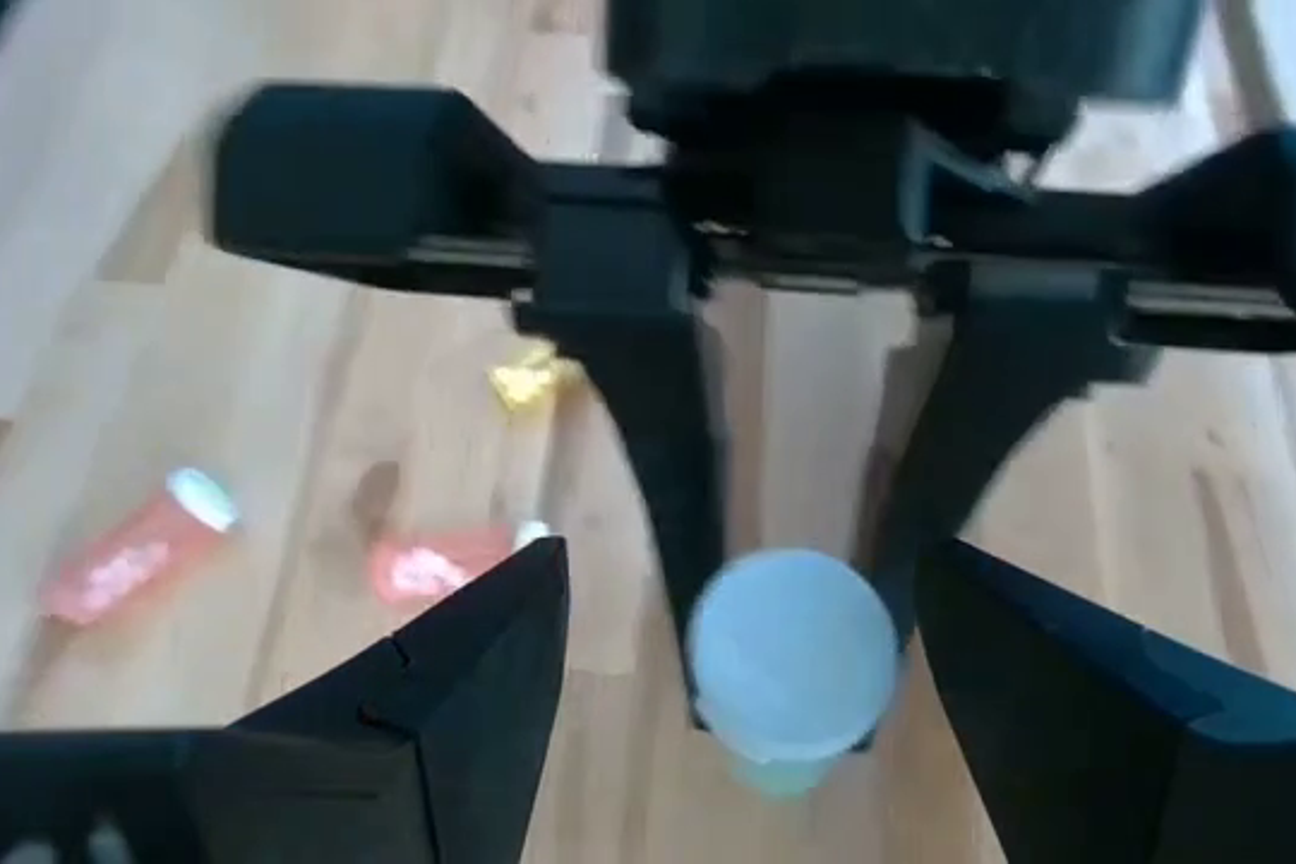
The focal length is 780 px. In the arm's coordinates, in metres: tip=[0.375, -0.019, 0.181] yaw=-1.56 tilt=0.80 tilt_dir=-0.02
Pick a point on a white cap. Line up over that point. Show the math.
White cap: at (790, 634)
Spot straight below the gripper: (755, 568)
Offset right in the image ≈ 0.005 m
Offset up in the image ≈ -0.009 m
Image right, in the arm's axes = (cos(yaw), sin(yaw)) = (cos(-1.56), sin(-1.56)) = (0.011, -1.000)
Image up, in the arm's axes = (-sin(yaw), cos(yaw)) = (1.000, 0.011)
Move = offset right · image right + offset up · image up = 0.005 · (0.011, -1.000) + (-0.009) · (1.000, 0.011) = (-0.009, -0.005) m
Target = tip + move = (0.375, -0.019) + (-0.009, -0.005) = (0.366, -0.024) m
Distance to move = √((-0.009)² + (-0.005)²) = 0.010 m
Lined up already (within 0.02 m)? 0.010 < 0.02, so yes
